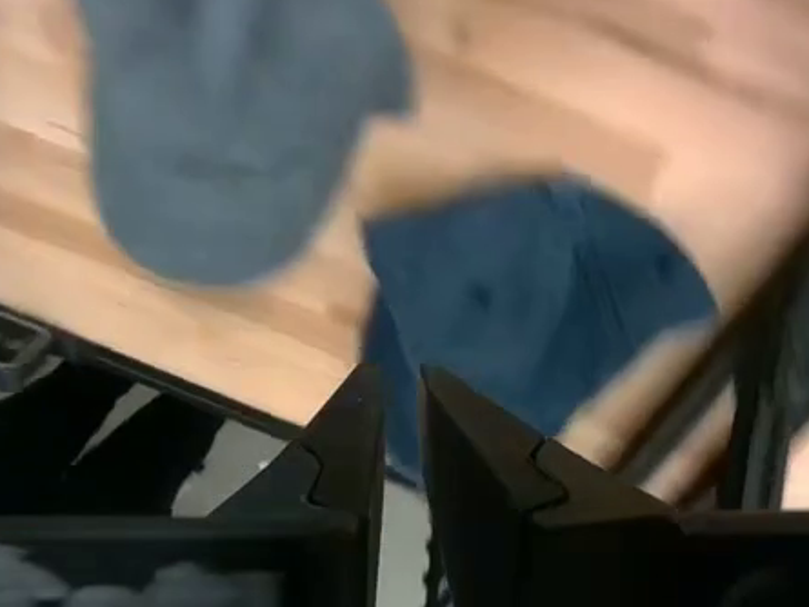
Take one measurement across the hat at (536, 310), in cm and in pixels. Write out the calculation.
Real size ≈ 20.3 cm
Edge pixels: (369, 357), (693, 267)
Size in pixels = √((693 - 369)² + (357 - 267)²) = 336 px
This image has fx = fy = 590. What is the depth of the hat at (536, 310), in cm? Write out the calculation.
Distance = focal length · real size / size in pixels = 590 · 20.3 / 336 = 35.6 cm
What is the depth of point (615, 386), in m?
0.38
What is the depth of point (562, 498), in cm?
6.1
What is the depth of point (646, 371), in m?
0.38
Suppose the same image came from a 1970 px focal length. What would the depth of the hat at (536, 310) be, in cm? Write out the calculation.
Distance = focal length · real size / size in pixels = 1970 · 20.3 / 336 = 119.0 cm
